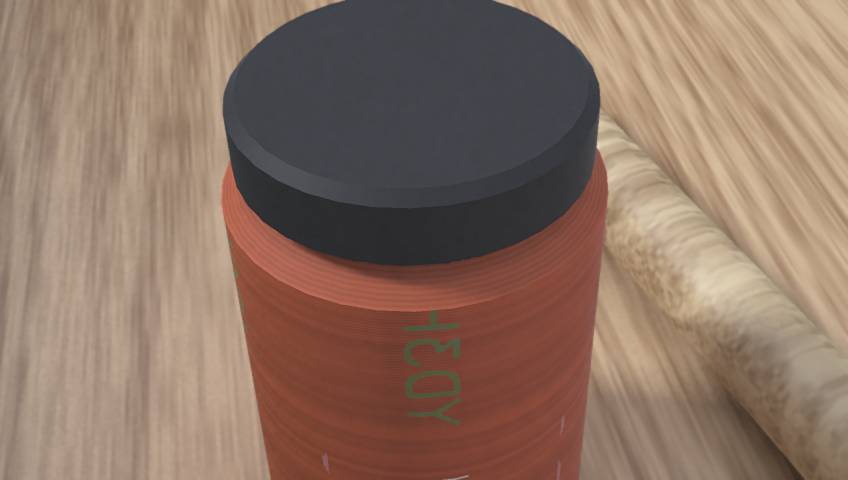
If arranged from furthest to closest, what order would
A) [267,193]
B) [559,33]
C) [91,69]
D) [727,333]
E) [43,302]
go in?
[91,69], [43,302], [727,333], [559,33], [267,193]

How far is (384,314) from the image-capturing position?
17.6 cm

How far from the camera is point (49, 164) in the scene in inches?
14.01

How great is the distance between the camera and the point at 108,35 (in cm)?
41.3

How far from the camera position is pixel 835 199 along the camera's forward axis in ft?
1.10

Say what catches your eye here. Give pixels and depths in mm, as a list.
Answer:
- jar (417, 240): 169 mm

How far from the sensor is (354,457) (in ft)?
0.66

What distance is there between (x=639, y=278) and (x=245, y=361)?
10.2 centimetres

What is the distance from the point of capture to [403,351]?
0.592ft

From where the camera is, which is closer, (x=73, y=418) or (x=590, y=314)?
(x=590, y=314)

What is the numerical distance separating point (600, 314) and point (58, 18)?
0.783ft

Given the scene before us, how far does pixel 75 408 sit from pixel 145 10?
0.19m

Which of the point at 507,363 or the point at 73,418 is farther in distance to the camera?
the point at 73,418

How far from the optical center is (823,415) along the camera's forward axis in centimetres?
24.4

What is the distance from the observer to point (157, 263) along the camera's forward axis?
0.32 metres

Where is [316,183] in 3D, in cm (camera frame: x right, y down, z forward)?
(-1.6, -0.8, 16.8)

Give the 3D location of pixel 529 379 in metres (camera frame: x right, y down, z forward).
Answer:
(0.018, 0.023, 0.193)

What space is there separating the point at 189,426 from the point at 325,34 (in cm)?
11.8
